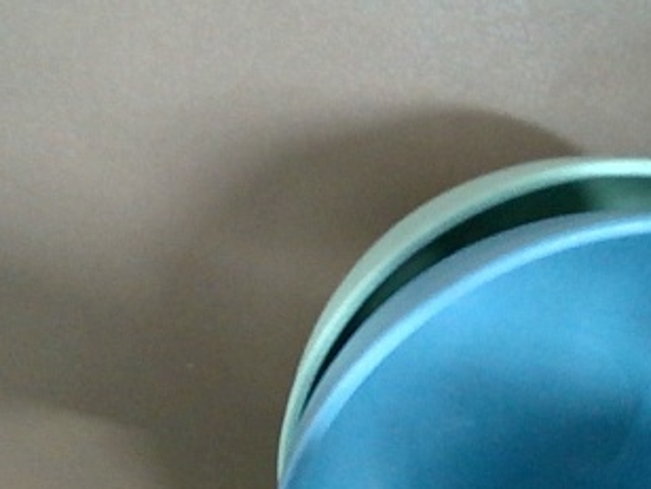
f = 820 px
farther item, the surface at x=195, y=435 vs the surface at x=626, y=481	the surface at x=195, y=435
